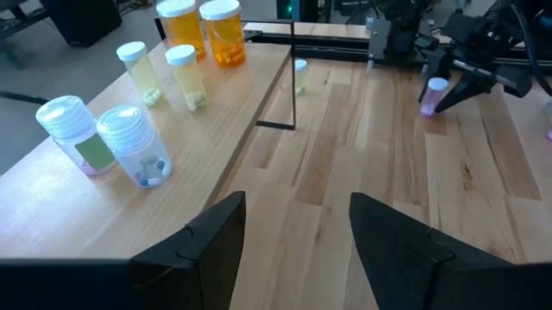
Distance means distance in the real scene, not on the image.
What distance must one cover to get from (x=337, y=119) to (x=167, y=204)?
342mm

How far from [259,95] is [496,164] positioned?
34.7 cm

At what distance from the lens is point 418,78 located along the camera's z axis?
0.540m

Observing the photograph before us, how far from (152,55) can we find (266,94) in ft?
0.626

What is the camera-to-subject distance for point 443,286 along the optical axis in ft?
0.186

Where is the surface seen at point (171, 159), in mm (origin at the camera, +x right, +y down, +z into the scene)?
(-93, 2, 244)

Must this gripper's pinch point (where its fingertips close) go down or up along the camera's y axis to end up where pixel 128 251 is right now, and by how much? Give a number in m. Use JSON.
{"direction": "down", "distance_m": 0.046}

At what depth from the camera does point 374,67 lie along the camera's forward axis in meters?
0.579

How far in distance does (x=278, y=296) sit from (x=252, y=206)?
0.120m

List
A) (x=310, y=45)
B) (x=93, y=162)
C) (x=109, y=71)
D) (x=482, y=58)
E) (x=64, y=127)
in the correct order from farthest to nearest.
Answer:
(x=109, y=71) > (x=310, y=45) > (x=482, y=58) > (x=93, y=162) > (x=64, y=127)

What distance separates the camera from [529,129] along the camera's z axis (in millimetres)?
427

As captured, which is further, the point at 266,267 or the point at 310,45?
the point at 310,45

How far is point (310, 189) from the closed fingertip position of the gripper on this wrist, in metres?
0.282

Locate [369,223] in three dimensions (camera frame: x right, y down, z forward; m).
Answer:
(0.029, 0.021, 0.088)

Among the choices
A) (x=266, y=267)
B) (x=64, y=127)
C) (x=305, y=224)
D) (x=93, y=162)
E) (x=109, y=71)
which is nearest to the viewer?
(x=64, y=127)

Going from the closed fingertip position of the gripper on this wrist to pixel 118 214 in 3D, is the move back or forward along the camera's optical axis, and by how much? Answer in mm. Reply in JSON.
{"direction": "forward", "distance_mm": 101}

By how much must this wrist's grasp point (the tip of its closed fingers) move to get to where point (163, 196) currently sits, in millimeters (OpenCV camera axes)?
(-100, 12, 109)

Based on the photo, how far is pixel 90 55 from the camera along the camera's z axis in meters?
2.582

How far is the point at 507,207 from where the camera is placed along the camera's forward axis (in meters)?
0.343

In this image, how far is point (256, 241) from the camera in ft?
1.125

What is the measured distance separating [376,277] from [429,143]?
40.1cm

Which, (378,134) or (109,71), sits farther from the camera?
(109,71)

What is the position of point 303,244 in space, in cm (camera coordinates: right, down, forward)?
(3.1, 10.5, 33.6)

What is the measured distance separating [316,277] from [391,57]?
1.500 ft

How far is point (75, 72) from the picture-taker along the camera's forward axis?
94.05 inches

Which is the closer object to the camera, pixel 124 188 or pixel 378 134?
pixel 124 188

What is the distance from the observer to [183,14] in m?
0.314
